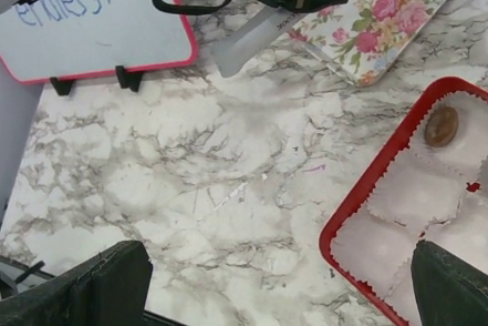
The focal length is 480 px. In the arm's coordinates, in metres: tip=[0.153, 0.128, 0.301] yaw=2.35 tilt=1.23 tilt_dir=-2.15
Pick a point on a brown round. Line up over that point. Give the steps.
Brown round: at (443, 119)
Where the gripper would land: (467, 305)
Error right in the picture: about 0.001 m
Error up in the picture: about 0.155 m
Picture right, in the arm's axes = (cos(yaw), sin(yaw)) = (cos(2.35), sin(2.35)) = (-0.703, 0.711)
Picture up, in the arm's axes = (-sin(yaw), cos(yaw)) = (-0.711, -0.703)
Move = error right * picture right + error up * picture up = 0.001 * (-0.703, 0.711) + 0.155 * (-0.711, -0.703) = (-0.111, -0.108) m
Goal = tip + move = (0.153, 0.128) + (-0.111, -0.108) = (0.042, 0.020) m
Distance to move = sqrt((-0.111)^2 + (-0.108)^2) = 0.155 m
Lined up before moving (within 0.02 m)? 0.155 >= 0.02, so no
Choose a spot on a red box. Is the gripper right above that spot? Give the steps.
Red box: at (449, 85)
Where the gripper would land: (467, 305)
Error right in the picture: about 0.013 m (measured parallel to the ground, though from here the point appears left of the landing spot)
Error up in the picture: about 0.174 m
Picture right, in the arm's axes = (cos(yaw), sin(yaw)) = (cos(2.35), sin(2.35)) = (-0.703, 0.711)
Picture up, in the arm's axes = (-sin(yaw), cos(yaw)) = (-0.711, -0.703)
Move = error right * picture right + error up * picture up = 0.013 * (-0.703, 0.711) + 0.174 * (-0.711, -0.703) = (-0.133, -0.113) m
Goal = tip + move = (0.153, 0.128) + (-0.133, -0.113) = (0.020, 0.015) m
Distance to move = sqrt((-0.133)^2 + (-0.113)^2) = 0.175 m
Lined up (within 0.02 m)? 0.175 >= 0.02, so no
